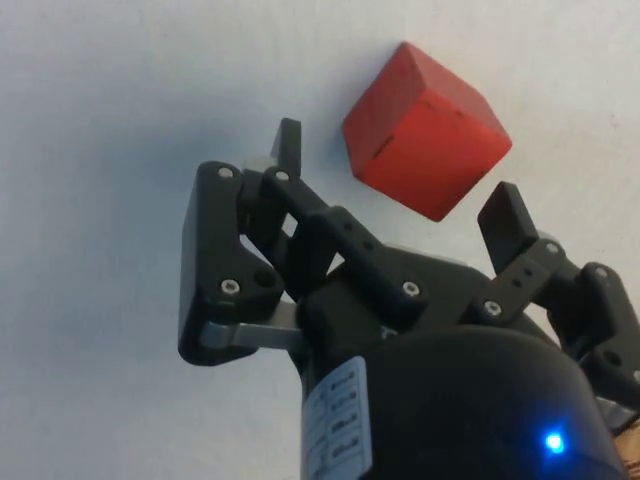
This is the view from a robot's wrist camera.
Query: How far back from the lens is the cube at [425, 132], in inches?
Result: approximately 9.6 inches
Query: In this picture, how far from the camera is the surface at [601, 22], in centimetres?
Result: approximately 27.4 centimetres
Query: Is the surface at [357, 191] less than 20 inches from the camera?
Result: yes
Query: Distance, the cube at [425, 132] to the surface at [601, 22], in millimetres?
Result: approximately 104 millimetres
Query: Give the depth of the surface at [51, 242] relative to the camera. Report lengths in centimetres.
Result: approximately 33.1 centimetres
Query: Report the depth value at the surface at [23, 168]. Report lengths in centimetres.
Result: approximately 30.1 centimetres
